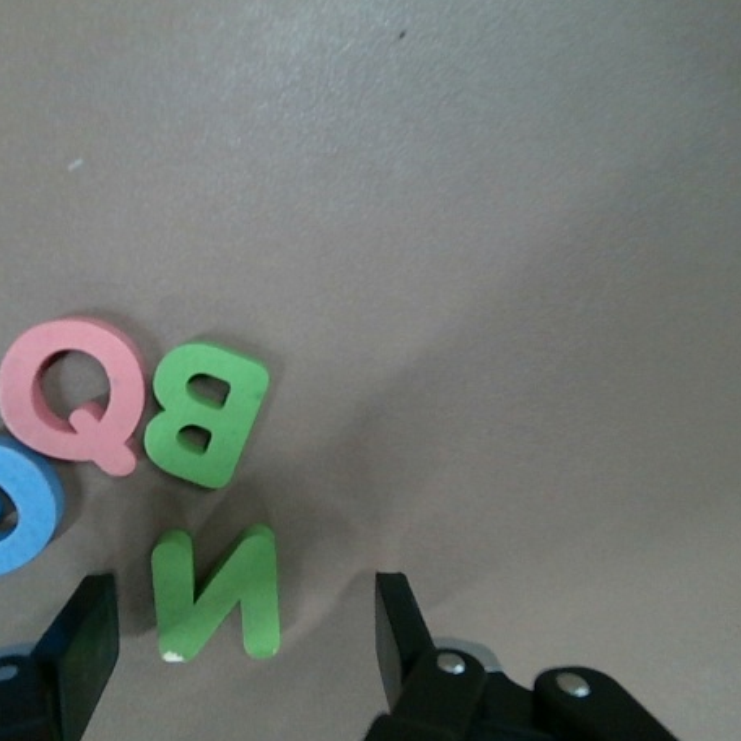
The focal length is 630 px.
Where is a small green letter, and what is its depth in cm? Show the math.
Location: (244, 579)
Edge pixels: (155, 597), (276, 590)
Span in pixels = √((276 − 155)² + (597 − 590)²) = 121 px
Physical span ≈ 2.9 cm
Depth = focal length × physical span ÷ span in pixels = 630 × 2.9 ÷ 121 = 15.1 cm
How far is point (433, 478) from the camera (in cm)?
15.8
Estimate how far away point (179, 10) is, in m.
0.14
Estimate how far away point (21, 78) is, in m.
0.14
